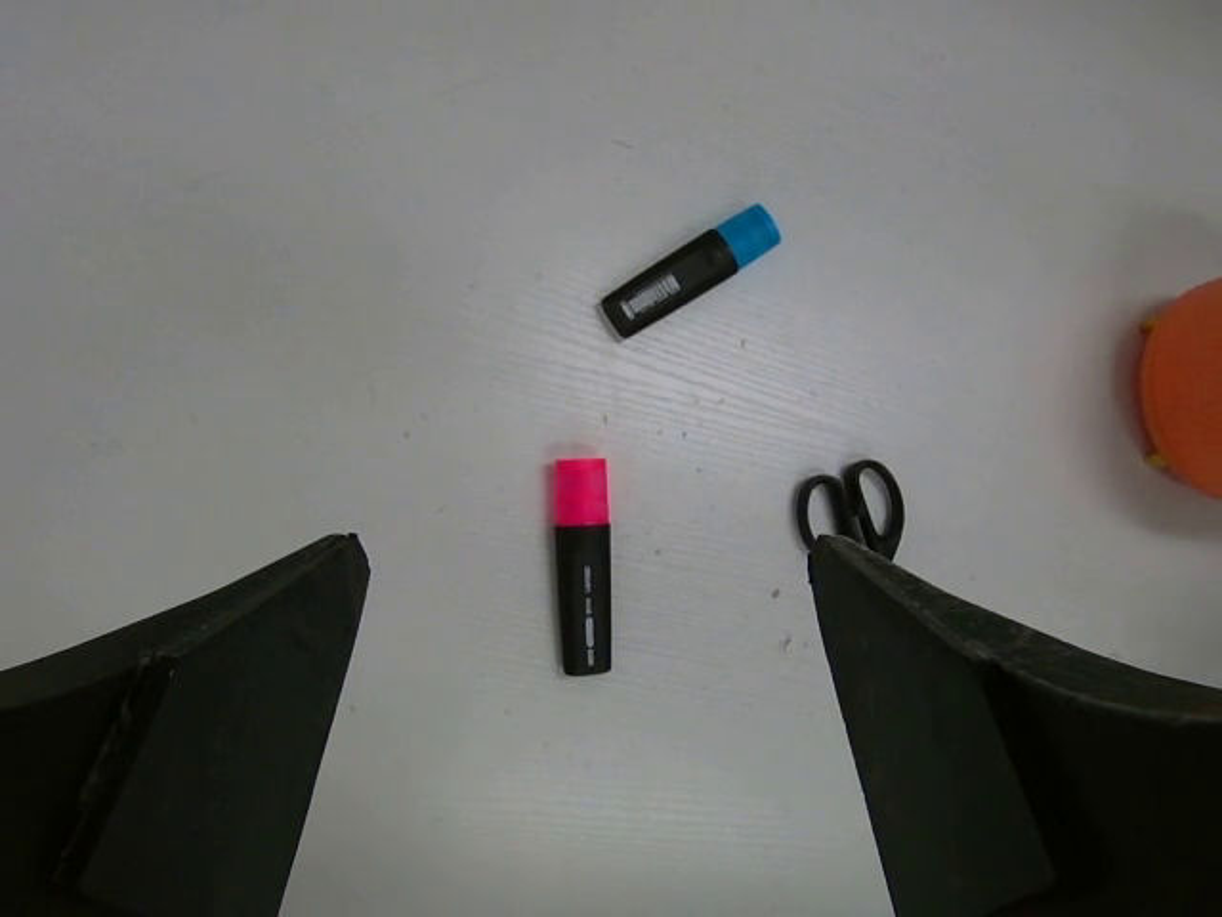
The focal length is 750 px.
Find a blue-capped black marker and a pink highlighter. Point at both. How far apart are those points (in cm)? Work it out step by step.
Blue-capped black marker: pixel (715, 256), depth ≈ 38.6 cm
Pink highlighter: pixel (583, 507), depth ≈ 35.7 cm
Offset across the image ≈ 14.4 cm
Depth offset = 38.6 − 35.7 = 2.9 cm
Distance = √(offset across the image² + depth offset²) = √(14.4² + 2.9²) = 14.7 cm
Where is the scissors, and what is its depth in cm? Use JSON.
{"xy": [846, 497], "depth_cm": 40.8}
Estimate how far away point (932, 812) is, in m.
0.095
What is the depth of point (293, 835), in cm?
11.8
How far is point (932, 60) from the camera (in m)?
0.455
